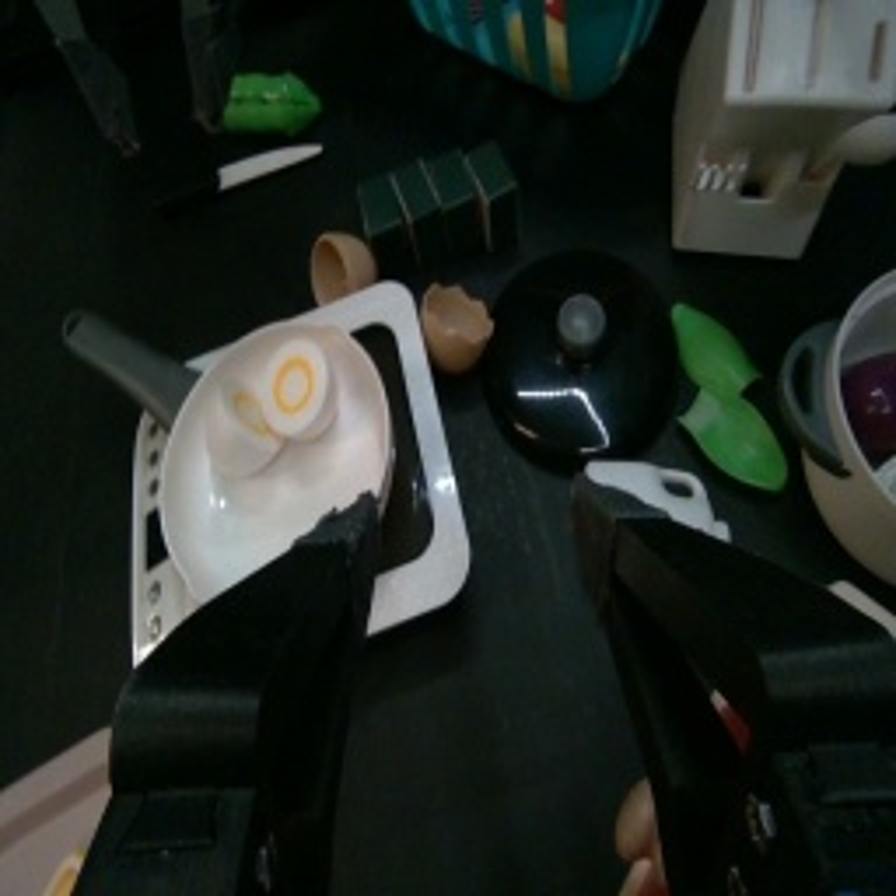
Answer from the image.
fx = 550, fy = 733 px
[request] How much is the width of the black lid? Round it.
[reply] approx. 4 inches
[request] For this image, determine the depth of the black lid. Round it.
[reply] approx. 12 inches
